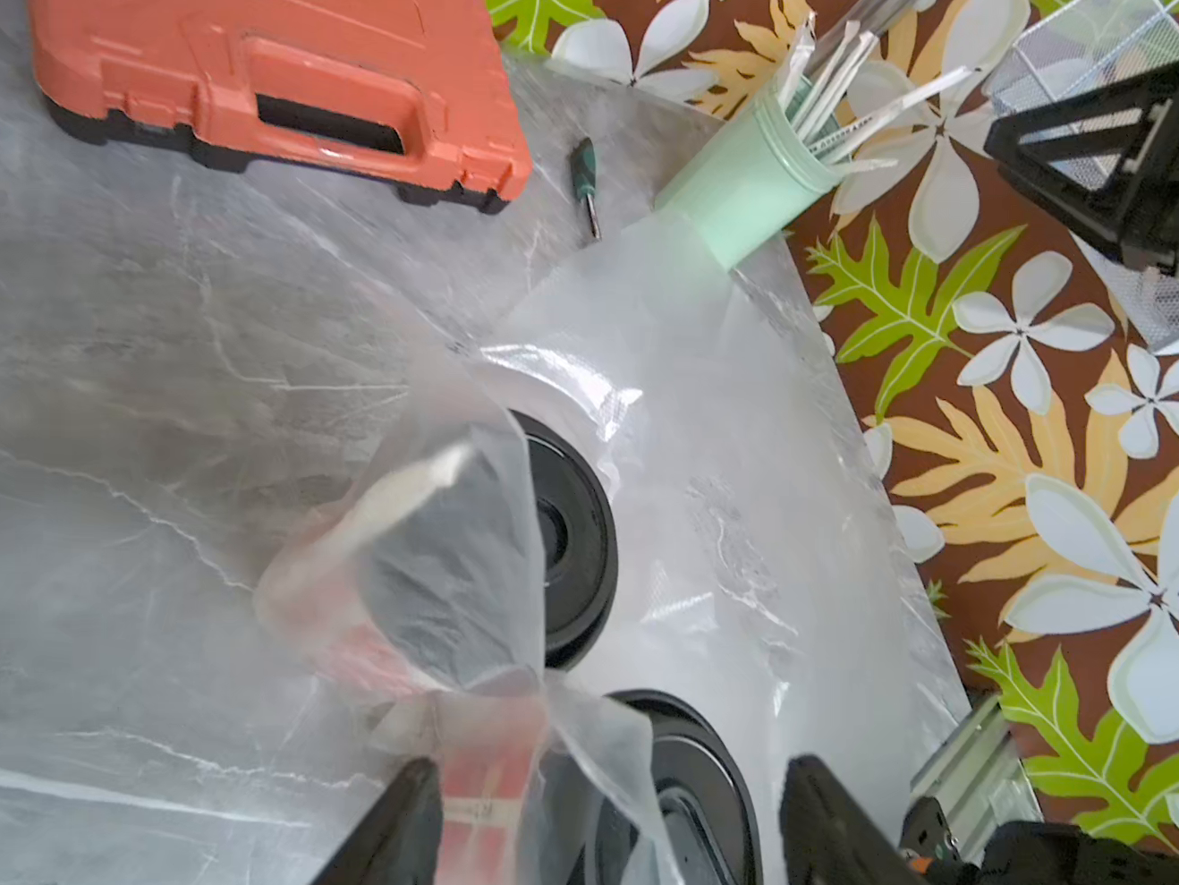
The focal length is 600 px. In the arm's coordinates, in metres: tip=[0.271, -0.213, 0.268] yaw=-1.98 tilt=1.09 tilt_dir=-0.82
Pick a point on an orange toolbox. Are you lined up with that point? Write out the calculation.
Orange toolbox: at (232, 44)
Spot straight below the gripper: (277, 794)
Offset right in the picture ≈ -0.113 m
Offset up in the picture ≈ 0.333 m
Picture right, in the arm's axes = (cos(yaw), sin(yaw)) = (cos(-1.98), sin(-1.98)) = (-0.398, -0.917)
Picture up, in the arm's axes = (-sin(yaw), cos(yaw)) = (0.917, -0.398)
Move = offset right × picture right + offset up × picture up = -0.113 × (-0.398, -0.917) + 0.333 × (0.917, -0.398) = (0.350, -0.029) m
Target = tip + move = (0.271, -0.213) + (0.350, -0.029) = (0.621, -0.242) m
Length of the move = √(0.350² + (-0.029)²) = 0.351 m
Lined up (within 0.02 m)? 0.351 ≥ 0.02, so no
